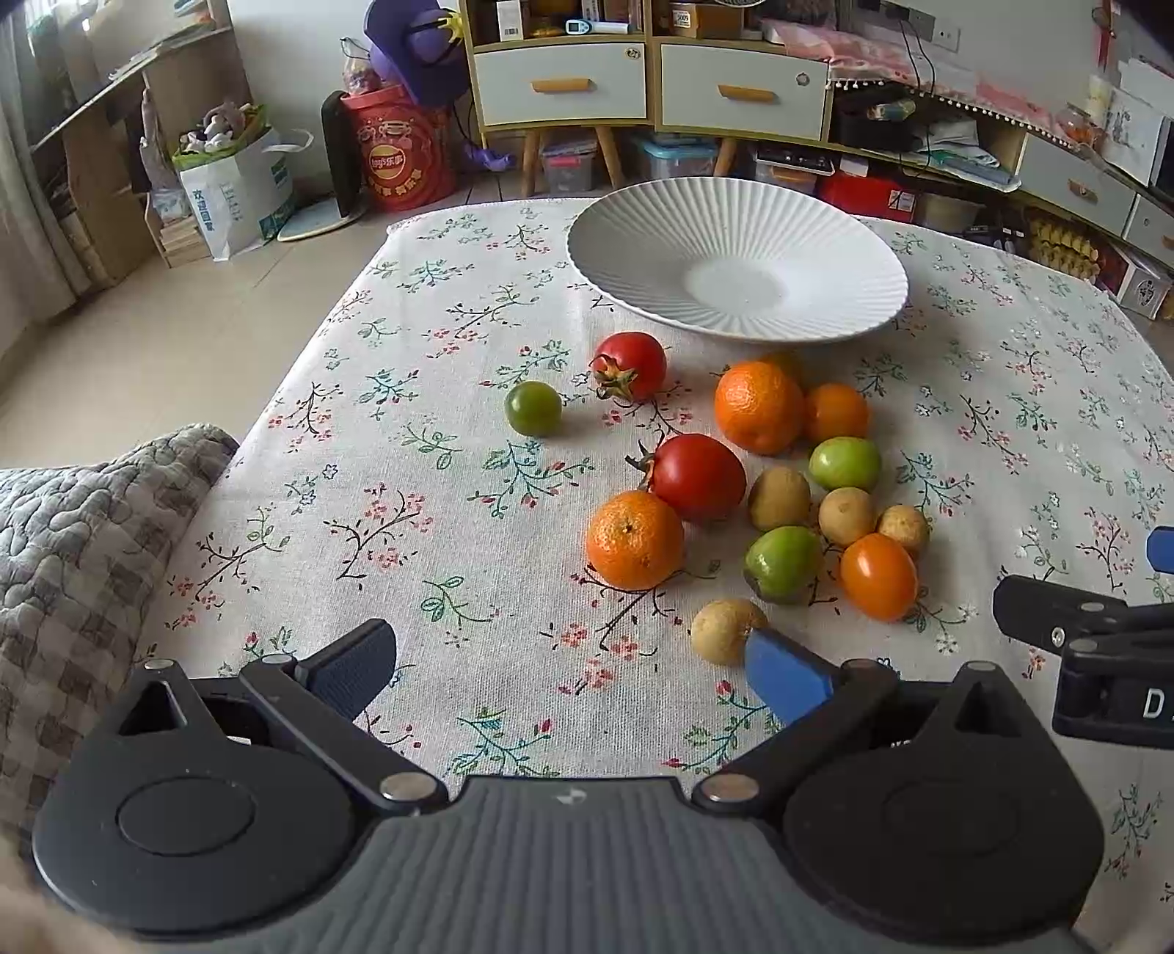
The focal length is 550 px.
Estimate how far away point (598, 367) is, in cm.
24.3
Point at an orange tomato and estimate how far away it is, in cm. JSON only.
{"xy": [878, 574], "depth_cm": 17.1}
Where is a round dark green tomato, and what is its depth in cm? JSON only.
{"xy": [532, 405], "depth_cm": 23.8}
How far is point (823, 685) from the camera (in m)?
0.092
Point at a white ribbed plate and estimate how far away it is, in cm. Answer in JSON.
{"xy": [739, 260], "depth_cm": 31.7}
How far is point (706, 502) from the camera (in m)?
0.196
